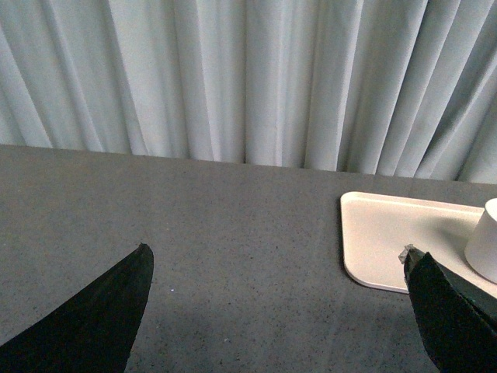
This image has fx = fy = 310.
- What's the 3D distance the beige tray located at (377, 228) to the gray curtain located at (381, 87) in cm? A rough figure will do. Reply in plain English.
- Close to 26 centimeters.
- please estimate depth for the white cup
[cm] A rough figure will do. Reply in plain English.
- About 41 centimeters from the camera.
